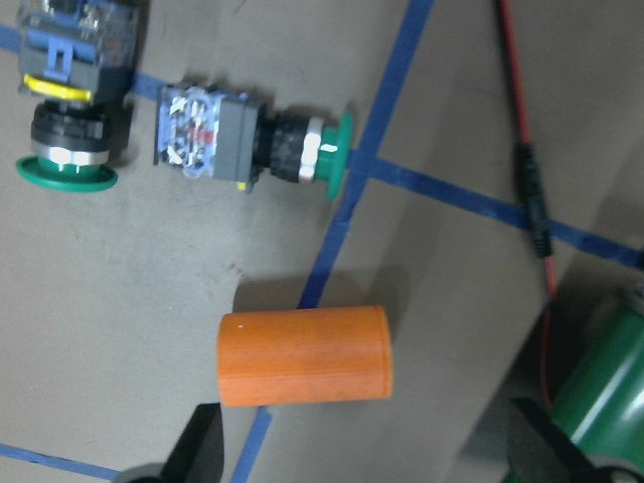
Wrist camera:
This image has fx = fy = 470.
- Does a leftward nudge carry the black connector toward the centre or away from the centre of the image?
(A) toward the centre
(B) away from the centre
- A
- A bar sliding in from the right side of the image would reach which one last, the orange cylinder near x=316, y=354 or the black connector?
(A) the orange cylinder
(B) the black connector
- A
